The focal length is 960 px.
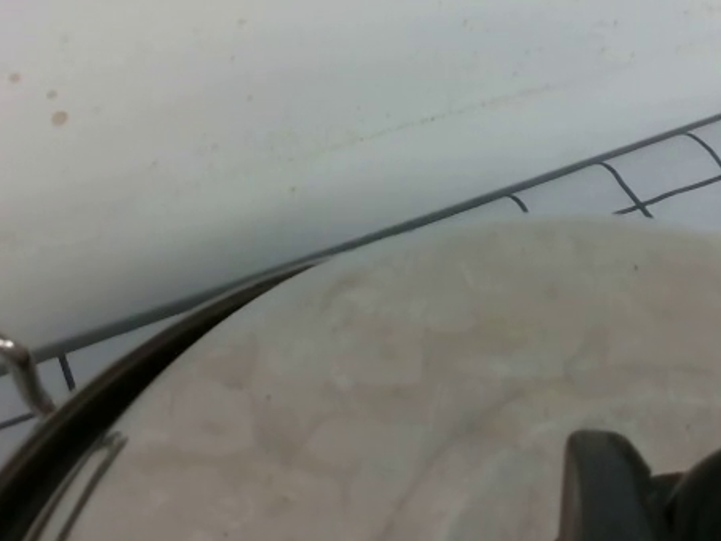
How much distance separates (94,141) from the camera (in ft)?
1.101

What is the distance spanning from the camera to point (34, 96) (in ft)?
1.020

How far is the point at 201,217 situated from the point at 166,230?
15 millimetres

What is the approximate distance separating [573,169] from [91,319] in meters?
0.257

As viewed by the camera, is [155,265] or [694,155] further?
[694,155]

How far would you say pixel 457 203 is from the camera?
1.564 feet

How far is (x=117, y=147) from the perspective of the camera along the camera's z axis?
34.2 centimetres

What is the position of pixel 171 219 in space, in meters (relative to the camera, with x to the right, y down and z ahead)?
(-0.073, -0.020, 0.379)

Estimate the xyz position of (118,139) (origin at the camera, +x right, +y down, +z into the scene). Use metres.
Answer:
(-0.084, -0.046, 0.340)

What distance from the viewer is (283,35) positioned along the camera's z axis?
33.9cm

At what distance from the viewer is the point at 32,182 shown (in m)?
0.335

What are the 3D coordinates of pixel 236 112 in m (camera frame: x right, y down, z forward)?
(-0.045, -0.058, 0.357)

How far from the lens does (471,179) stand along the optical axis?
0.468 metres

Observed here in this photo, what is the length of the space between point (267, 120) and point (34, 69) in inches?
3.58

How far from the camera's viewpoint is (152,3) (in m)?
0.305

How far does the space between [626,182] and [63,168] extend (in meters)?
0.288

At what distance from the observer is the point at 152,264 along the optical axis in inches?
15.40

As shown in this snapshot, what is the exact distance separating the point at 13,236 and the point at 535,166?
10.05 inches

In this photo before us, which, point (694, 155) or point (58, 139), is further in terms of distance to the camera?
point (694, 155)

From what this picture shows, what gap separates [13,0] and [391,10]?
132mm
